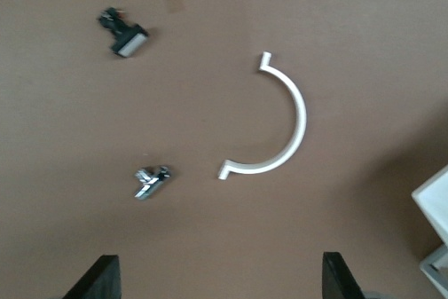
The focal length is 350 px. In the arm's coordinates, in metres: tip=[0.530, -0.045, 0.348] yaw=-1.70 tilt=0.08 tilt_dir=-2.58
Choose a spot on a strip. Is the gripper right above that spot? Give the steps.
Strip: pixel (302, 120)
Spot straight below the gripper: (225, 137)
Offset right in the picture ≈ 0.112 m
Offset up in the picture ≈ 0.026 m
Picture right, in the arm's axes = (cos(yaw), sin(yaw)) = (cos(-1.70), sin(-1.70)) = (-0.129, -0.992)
Picture up, in the arm's axes = (-sin(yaw), cos(yaw)) = (0.992, -0.129)
Move = offset right * picture right + offset up * picture up = 0.112 * (-0.129, -0.992) + 0.026 * (0.992, -0.129) = (0.011, -0.114) m
New position = tip + move = (0.530, -0.045) + (0.011, -0.114) = (0.541, -0.159) m
Distance to move = sqrt(0.011^2 + (-0.114)^2) = 0.115 m
Lined up (within 0.02 m)? 0.115 >= 0.02, so no
